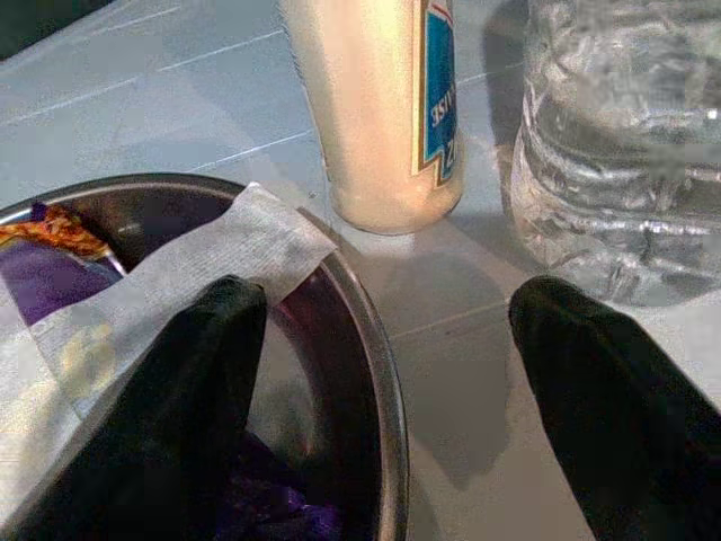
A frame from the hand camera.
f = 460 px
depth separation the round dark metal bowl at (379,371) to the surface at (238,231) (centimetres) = 3.5
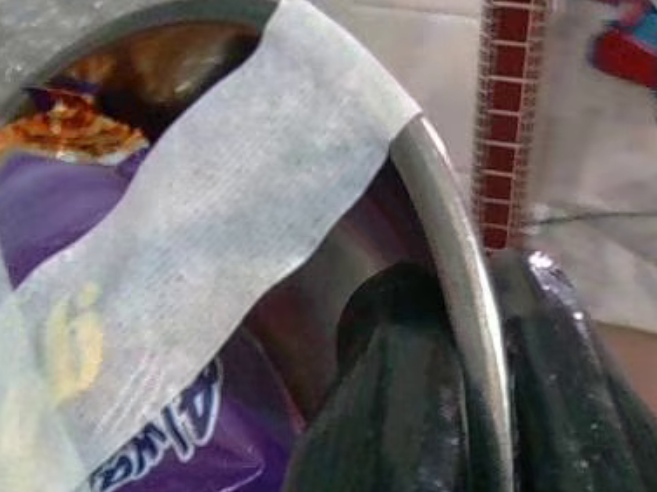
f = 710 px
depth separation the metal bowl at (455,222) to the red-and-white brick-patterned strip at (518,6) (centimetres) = 74.2
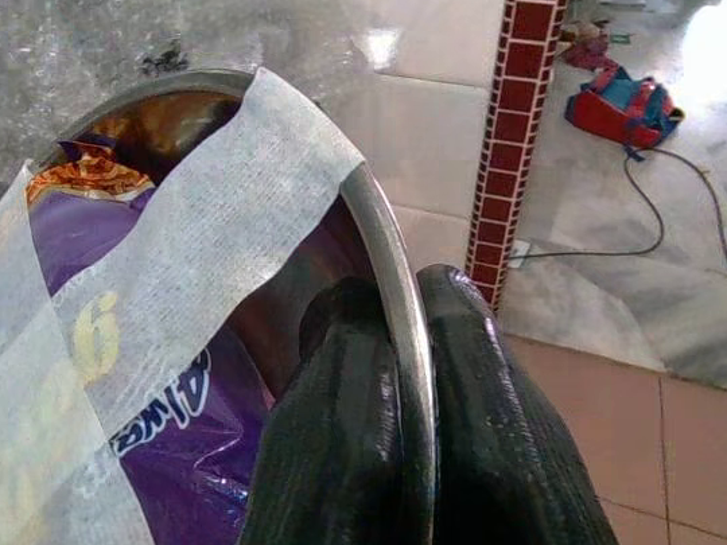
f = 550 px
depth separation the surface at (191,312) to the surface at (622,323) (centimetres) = 97.5
